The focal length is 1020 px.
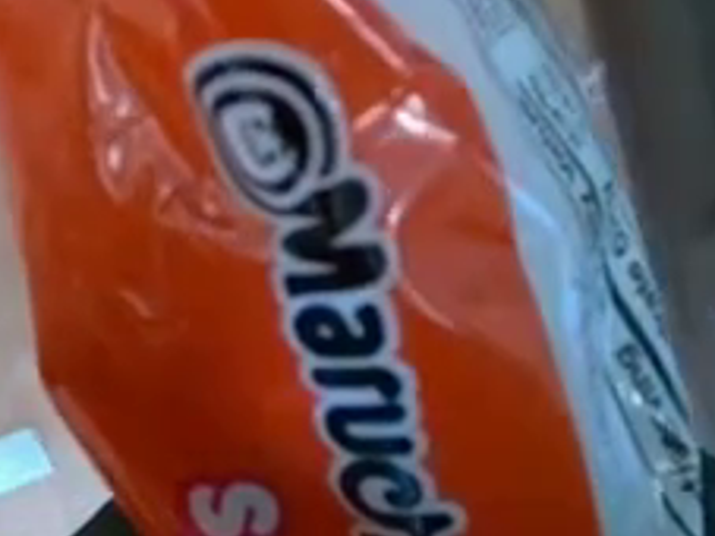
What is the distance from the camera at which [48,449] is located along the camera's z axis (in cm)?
17.1

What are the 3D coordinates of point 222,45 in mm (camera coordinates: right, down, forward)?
(-7, -12, 54)

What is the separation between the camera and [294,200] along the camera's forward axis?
0.180 ft

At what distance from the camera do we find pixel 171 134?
0.181ft

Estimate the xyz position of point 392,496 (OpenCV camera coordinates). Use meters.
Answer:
(0.002, 0.013, 0.057)

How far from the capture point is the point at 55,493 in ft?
0.567

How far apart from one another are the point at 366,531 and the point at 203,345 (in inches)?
0.54

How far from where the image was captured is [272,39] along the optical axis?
0.054 meters

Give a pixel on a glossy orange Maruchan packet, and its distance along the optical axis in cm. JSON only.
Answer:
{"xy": [344, 411], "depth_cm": 5.6}

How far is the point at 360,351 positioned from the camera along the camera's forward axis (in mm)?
56

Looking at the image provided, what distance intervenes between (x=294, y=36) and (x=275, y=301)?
0.014m

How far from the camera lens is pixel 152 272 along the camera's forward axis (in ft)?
0.187

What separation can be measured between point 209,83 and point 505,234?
0.059 ft

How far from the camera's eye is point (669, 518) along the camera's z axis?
0.064 metres
